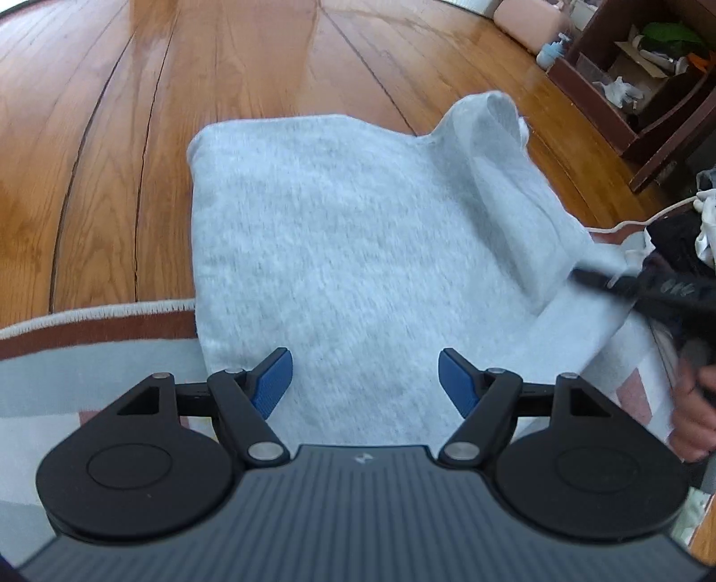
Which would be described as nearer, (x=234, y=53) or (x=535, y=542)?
(x=535, y=542)

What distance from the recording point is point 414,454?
0.064 metres

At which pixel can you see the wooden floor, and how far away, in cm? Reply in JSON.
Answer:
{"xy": [178, 90], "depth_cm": 25.2}

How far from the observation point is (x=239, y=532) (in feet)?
0.142

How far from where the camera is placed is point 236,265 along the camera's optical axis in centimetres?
16.8

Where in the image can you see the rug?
(93, 353)

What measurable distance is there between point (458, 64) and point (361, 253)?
1.716ft

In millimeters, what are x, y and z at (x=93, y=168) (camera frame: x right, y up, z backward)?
(-215, 98, -189)

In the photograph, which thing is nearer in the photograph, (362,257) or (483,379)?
(483,379)

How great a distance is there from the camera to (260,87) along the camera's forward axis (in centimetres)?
28.5

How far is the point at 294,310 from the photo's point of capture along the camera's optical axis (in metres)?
0.173

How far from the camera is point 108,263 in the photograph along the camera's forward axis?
0.551 ft

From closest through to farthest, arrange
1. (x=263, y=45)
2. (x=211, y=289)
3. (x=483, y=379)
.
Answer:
(x=483, y=379) → (x=211, y=289) → (x=263, y=45)

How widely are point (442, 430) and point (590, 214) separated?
1.401ft

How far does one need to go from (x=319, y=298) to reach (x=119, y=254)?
136 mm

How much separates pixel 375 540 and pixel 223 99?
340 millimetres

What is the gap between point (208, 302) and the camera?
156mm

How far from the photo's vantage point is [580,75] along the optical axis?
0.653 meters

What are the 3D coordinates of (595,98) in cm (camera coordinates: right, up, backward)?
(64.4, 52.8, -63.7)
